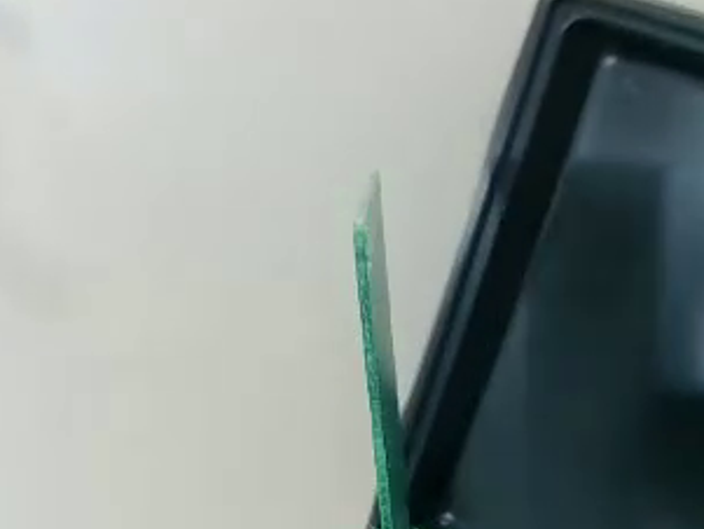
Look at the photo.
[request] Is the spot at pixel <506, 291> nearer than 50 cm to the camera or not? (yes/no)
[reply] Yes.
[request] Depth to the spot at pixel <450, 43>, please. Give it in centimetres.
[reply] Around 27.4 cm.
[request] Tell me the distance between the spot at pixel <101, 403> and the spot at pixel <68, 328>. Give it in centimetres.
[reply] Straight line: 4.1 cm.
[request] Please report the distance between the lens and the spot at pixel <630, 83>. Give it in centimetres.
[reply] Around 23.7 cm.
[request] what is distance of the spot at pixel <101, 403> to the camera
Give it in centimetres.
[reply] Roughly 37.9 cm.
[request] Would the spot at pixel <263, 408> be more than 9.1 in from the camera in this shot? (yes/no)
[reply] Yes.
